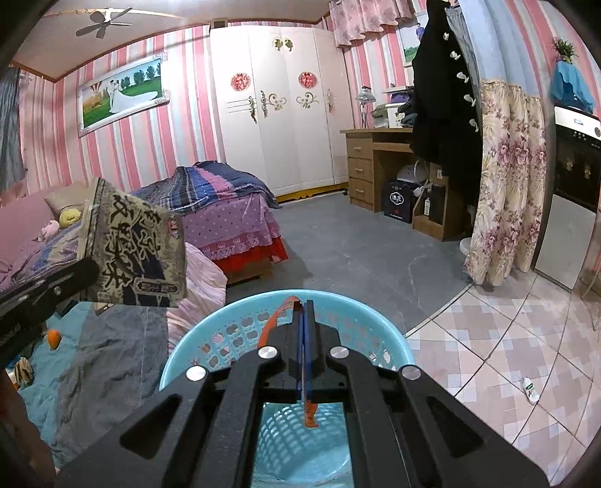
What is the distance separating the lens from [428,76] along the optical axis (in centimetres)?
81.0

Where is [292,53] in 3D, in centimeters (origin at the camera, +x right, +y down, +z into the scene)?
(-9.4, -209.8, 187.3)

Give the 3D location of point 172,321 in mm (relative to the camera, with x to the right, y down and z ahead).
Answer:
(-183, 106, 280)

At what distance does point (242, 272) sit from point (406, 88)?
1.82 metres

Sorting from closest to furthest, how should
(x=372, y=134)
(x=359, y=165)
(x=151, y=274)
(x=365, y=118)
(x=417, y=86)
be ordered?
(x=151, y=274) → (x=417, y=86) → (x=372, y=134) → (x=359, y=165) → (x=365, y=118)

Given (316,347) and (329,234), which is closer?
(316,347)

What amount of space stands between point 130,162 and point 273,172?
1.80 meters

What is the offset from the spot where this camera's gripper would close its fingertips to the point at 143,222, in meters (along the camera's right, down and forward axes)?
(-0.131, -0.056, 0.029)

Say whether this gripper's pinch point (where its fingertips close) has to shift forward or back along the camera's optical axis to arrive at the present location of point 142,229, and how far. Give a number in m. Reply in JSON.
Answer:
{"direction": "forward", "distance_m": 0.027}

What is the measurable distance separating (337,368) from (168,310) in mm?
317

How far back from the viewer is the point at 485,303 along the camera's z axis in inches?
30.30

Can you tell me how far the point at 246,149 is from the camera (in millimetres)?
2108

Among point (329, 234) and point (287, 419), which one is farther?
point (329, 234)

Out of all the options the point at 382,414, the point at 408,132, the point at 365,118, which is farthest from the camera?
the point at 365,118

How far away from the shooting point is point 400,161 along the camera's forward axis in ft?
5.70

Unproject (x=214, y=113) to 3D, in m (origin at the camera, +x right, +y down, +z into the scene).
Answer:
(-1.046, -1.600, 2.325)

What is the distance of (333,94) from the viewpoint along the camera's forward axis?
222.2 centimetres

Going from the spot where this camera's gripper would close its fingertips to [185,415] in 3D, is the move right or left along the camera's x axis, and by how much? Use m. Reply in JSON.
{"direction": "left", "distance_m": 0.032}

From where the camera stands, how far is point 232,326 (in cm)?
26.8

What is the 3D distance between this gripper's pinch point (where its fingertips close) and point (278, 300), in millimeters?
164

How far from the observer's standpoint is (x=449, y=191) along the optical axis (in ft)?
3.83

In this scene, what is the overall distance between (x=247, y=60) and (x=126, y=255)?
2.52 metres

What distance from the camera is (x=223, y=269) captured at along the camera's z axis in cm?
103.0

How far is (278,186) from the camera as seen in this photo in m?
2.38

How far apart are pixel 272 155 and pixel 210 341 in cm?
225.6

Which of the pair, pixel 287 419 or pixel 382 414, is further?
pixel 287 419

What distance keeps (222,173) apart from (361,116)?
1.77 metres
